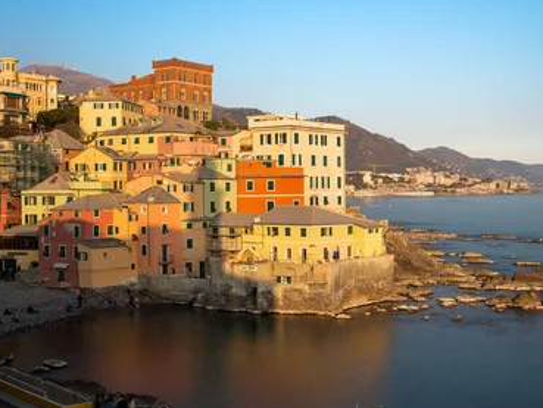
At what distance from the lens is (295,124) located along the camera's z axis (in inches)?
2693

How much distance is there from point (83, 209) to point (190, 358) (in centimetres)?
2128

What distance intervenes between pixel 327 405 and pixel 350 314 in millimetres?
20146

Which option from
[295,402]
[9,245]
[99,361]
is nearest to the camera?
[295,402]

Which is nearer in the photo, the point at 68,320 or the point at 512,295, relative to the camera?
the point at 68,320

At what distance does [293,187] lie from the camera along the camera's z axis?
6437 cm

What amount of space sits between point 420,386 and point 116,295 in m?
28.9

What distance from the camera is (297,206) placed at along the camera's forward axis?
59328 mm

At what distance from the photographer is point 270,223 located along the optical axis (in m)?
57.4

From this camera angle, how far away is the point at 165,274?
6082 cm

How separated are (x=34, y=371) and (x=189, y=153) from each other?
33212 millimetres

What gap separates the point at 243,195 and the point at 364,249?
12.5 meters

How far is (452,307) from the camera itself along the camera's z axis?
60784 millimetres

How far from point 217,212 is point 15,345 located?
21.4 metres

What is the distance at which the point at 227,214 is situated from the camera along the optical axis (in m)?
61.7

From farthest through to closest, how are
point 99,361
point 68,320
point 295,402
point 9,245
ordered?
point 9,245 → point 68,320 → point 99,361 → point 295,402

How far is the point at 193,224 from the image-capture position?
201ft

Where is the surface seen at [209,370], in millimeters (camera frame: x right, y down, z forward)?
(-3555, 9688, 42179)

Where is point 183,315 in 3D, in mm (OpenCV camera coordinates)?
(-6765, 8636, 55989)

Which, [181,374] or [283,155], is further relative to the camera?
[283,155]

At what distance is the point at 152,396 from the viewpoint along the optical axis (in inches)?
1353

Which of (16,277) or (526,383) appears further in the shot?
(16,277)

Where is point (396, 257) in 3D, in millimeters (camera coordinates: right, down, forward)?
(13866, 5884, 77889)
